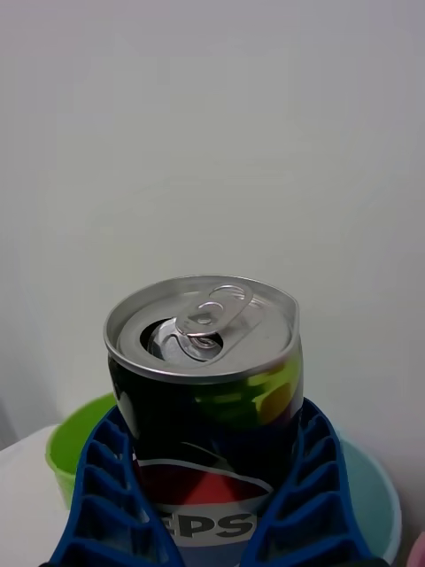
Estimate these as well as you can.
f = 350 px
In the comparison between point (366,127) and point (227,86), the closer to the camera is point (366,127).
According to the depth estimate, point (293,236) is 12 in from the camera.
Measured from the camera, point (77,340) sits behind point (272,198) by 14 in.
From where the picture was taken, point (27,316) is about 31 in away.
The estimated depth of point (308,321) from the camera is 12 in.
